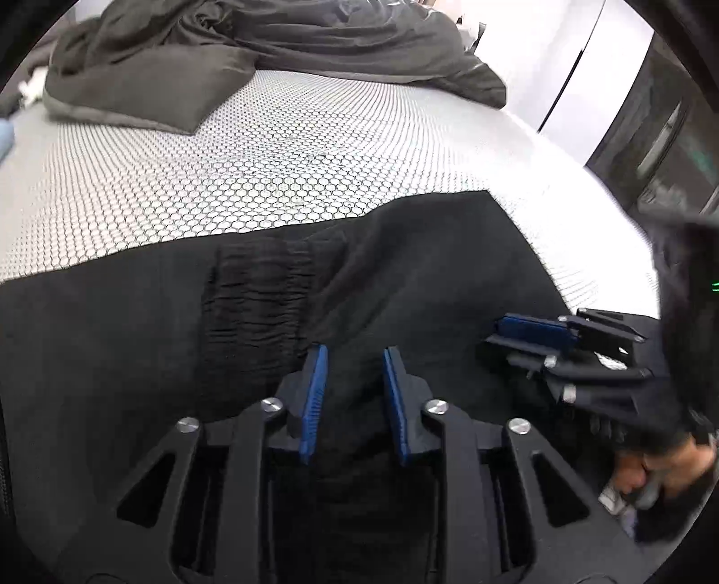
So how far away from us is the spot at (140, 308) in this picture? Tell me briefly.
The spot at (140, 308) sits about 5.3 inches away.
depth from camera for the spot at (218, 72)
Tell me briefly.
I'd estimate 11.6 inches.
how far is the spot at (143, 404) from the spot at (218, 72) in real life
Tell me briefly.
Roughly 18.2 inches in a straight line.
